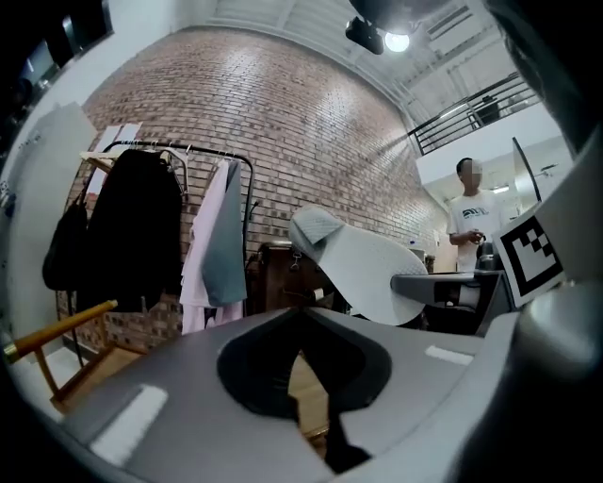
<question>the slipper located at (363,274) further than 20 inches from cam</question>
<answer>No.</answer>
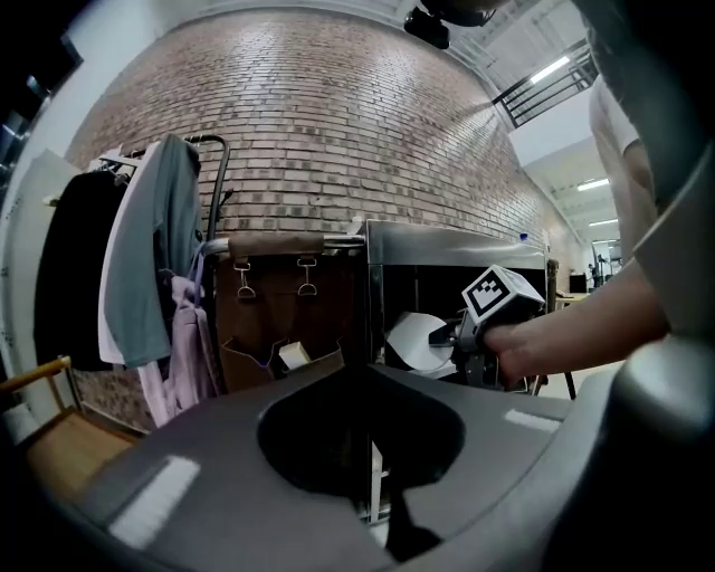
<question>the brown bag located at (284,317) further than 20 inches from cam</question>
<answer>No.</answer>
